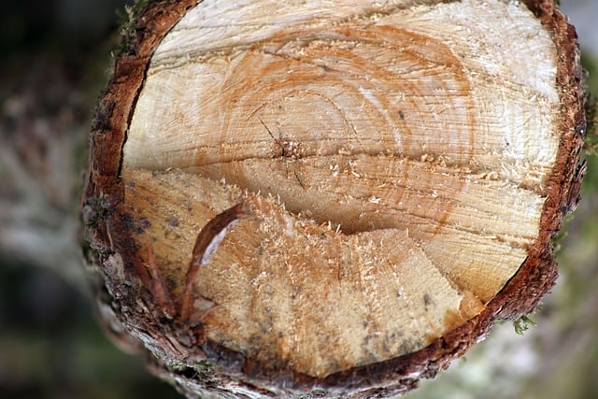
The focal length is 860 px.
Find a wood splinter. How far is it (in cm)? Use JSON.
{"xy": [207, 250], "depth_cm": 32.8}
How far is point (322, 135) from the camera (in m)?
0.35
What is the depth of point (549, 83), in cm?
35.6
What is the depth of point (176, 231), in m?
0.35
